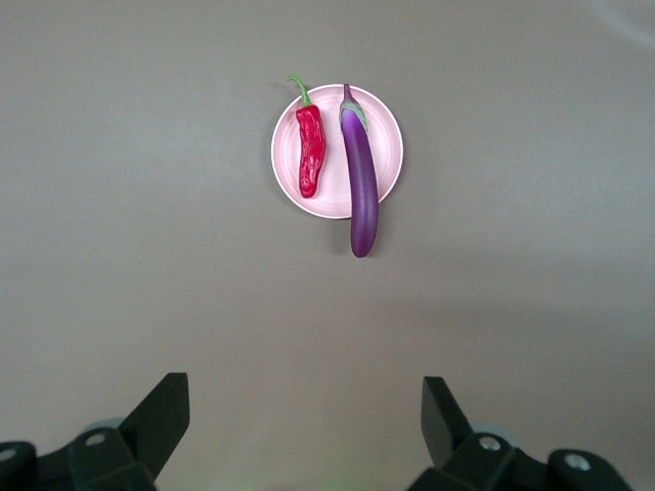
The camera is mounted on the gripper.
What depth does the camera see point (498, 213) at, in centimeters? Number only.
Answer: 62
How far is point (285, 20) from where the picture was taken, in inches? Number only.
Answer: 23
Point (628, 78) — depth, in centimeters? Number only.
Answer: 59
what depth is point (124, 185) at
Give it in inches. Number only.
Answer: 25
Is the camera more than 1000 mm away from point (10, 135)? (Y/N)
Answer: N.
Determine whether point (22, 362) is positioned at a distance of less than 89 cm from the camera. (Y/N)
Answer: Y.
